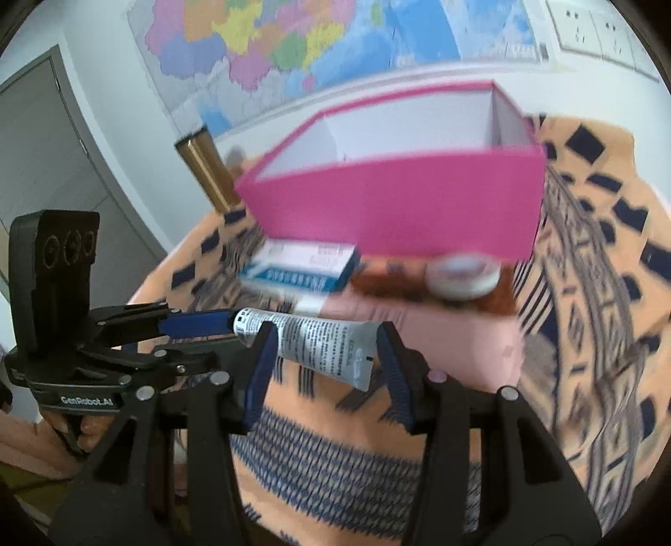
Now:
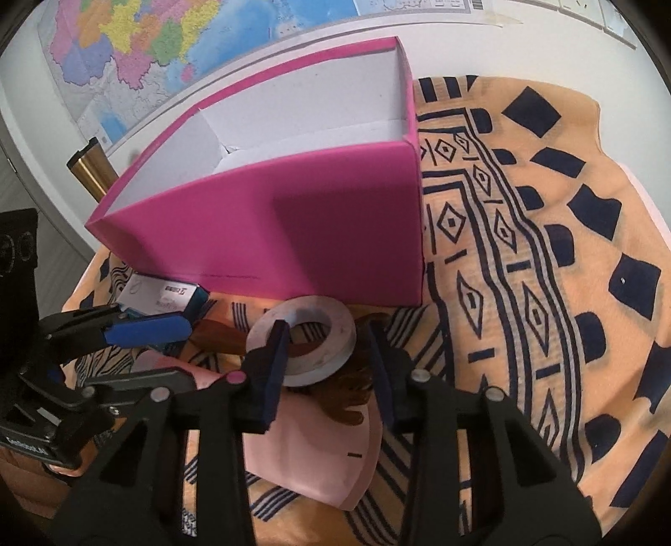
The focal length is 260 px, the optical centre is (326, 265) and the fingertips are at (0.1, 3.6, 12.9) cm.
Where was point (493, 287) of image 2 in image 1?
[569, 253]
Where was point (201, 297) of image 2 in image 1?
[358, 254]
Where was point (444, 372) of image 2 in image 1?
[548, 302]
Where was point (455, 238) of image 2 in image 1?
[543, 224]
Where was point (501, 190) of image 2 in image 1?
[568, 197]
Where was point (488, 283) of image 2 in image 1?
[566, 251]
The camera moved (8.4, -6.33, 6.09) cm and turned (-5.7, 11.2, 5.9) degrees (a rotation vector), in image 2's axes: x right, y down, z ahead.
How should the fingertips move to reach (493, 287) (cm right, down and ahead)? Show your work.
Same point in image 1: (569, 253)
Lens distortion: too large to triangulate
Depth by eye ≈ 13.7 cm
Right of the camera ≈ 10.4 cm
Down from the camera ≈ 1.4 cm
Offset = (right, down, depth) - fingertips = (10.4, 1.4, 13.7) - (0.1, 3.6, 12.9) = (10.3, -2.2, 0.8) cm
Between the fingers? no
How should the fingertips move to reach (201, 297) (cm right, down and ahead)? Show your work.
Same point in image 1: (358, 254)
Lens distortion: too large to triangulate
Depth by eye ≈ 20.6 cm
Right of the camera ≈ -10.8 cm
Down from the camera ≈ 2.8 cm
Offset = (right, down, depth) - fingertips = (-10.8, 2.8, 20.6) - (0.1, 3.6, 12.9) = (-10.9, -0.8, 7.7) cm
Between the fingers? no
